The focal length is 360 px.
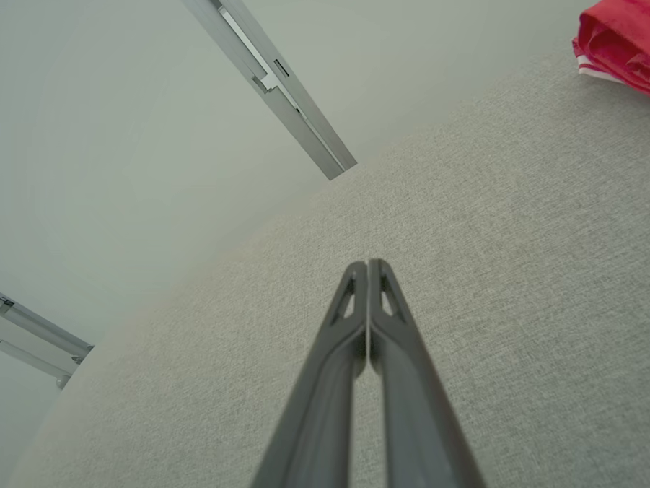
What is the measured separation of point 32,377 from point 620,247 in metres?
1.407

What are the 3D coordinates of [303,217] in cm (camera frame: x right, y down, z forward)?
(-2.4, -3.1, 42.1)

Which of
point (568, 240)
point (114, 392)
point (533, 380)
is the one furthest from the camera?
point (114, 392)

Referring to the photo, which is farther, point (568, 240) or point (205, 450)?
point (205, 450)

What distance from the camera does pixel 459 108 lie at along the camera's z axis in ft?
1.247

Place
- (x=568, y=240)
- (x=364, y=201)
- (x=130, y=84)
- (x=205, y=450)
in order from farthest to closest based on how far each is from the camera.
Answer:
(x=130, y=84), (x=364, y=201), (x=205, y=450), (x=568, y=240)

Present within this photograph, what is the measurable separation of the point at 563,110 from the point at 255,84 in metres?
0.565

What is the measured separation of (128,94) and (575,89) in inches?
29.24

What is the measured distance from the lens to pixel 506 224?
0.711 feet

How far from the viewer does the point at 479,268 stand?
20.8 centimetres

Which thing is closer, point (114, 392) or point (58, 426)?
point (114, 392)

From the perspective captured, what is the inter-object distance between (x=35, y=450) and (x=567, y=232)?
2.164ft

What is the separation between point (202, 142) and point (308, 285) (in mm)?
566

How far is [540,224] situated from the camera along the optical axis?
7.90 inches

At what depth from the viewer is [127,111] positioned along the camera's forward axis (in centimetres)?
72.6

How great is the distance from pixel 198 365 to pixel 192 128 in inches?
21.73

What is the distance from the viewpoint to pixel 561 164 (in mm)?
221

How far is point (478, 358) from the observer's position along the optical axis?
175 mm

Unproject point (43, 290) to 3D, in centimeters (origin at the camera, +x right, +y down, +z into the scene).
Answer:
(-78.6, 13.1, 104.8)

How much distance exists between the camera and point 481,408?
16.1 cm

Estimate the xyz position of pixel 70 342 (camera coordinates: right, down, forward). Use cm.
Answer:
(-79.1, 30.7, 116.4)

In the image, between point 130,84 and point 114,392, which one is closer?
point 114,392

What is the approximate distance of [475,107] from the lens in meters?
0.351
